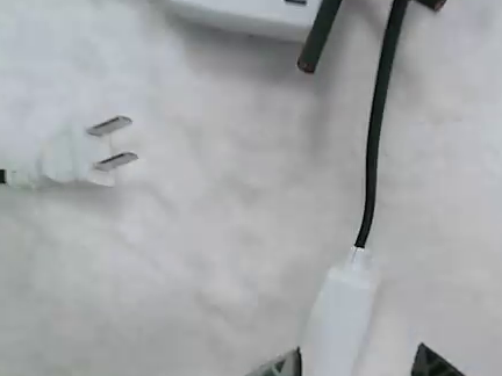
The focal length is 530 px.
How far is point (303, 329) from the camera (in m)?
0.195
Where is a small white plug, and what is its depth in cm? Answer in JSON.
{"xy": [80, 154], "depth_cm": 16.9}
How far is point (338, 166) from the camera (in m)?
0.175
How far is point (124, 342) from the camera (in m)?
0.203
